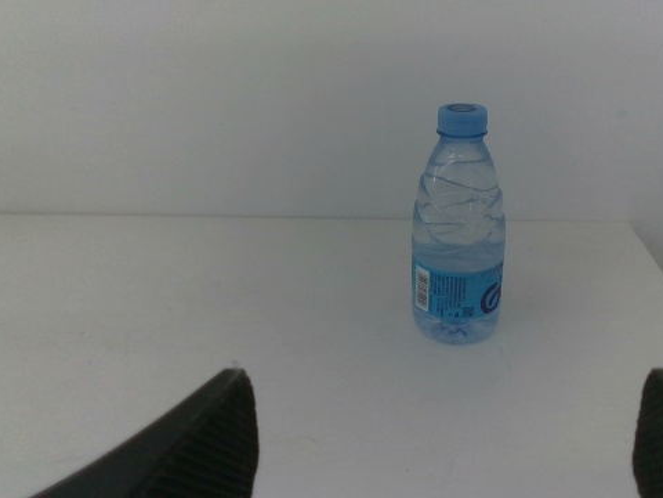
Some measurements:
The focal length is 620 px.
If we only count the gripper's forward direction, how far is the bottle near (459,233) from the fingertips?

0.288 m forward.

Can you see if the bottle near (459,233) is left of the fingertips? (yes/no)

no

